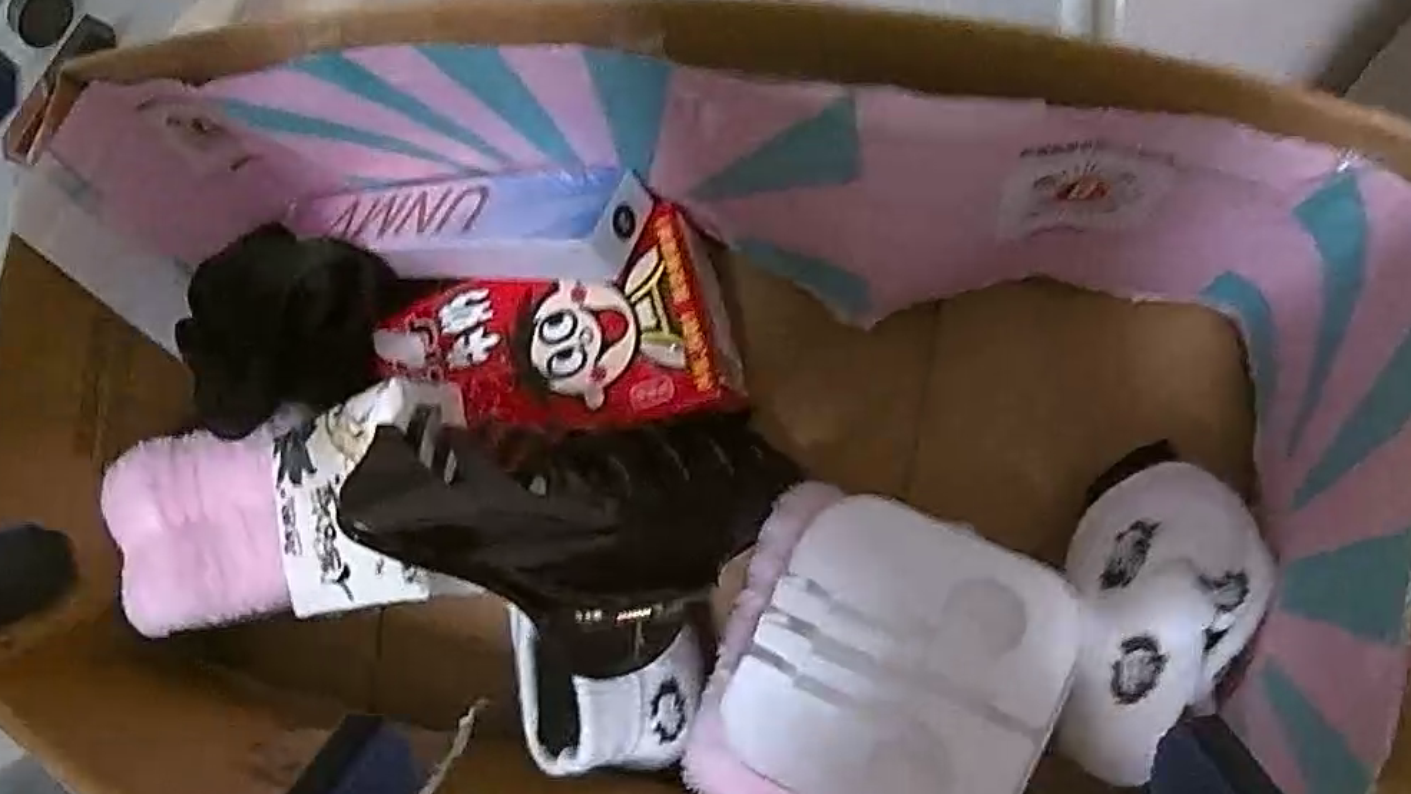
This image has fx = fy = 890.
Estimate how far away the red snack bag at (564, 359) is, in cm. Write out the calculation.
Real span ≈ 6.4 cm
Edges: (462, 400), (719, 298)
Span in the image = sqrt((719 - 462)^2 + (400 - 298)^2) = 277 px
Distance from the camera = focal length * real span / span in the image = 890 * 6.4 / 277 = 20.6 cm
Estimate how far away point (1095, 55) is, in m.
0.116
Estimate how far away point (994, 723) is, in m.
0.164
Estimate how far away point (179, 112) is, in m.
0.163
